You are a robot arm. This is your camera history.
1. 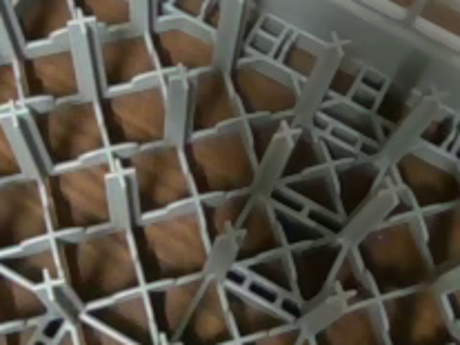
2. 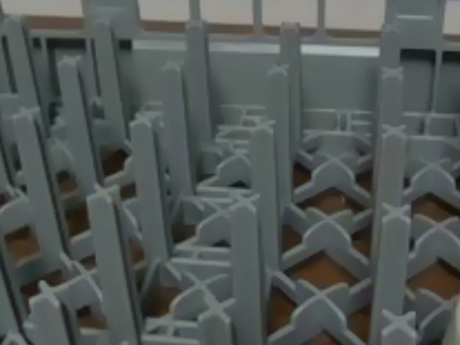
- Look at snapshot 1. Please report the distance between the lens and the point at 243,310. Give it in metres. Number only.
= 0.376
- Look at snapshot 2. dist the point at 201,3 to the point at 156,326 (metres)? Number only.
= 0.215
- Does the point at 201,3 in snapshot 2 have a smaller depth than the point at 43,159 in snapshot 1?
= no
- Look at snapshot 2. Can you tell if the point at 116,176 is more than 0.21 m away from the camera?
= yes
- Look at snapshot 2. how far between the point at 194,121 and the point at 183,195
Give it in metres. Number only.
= 0.063
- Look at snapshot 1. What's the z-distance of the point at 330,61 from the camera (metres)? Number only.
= 0.364
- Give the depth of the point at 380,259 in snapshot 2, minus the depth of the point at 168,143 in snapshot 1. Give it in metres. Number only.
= -0.142
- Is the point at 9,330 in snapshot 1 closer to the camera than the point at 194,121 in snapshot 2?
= yes
